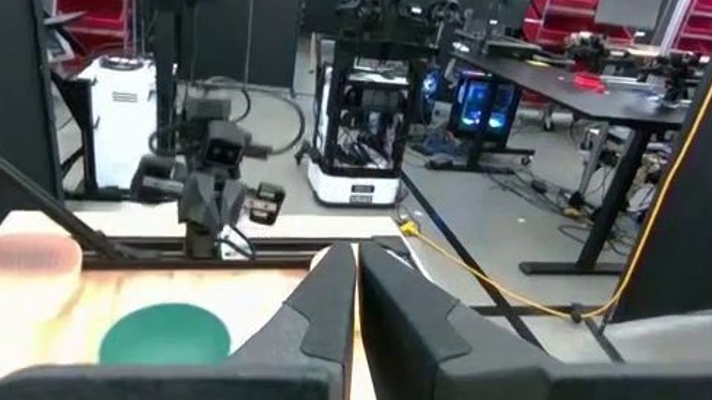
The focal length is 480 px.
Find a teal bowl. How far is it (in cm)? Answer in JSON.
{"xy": [167, 335], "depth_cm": 59.5}
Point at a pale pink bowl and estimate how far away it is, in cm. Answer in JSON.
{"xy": [8, 278], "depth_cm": 69.8}
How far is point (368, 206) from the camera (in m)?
3.040
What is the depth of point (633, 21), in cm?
427.1
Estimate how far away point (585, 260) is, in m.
2.552
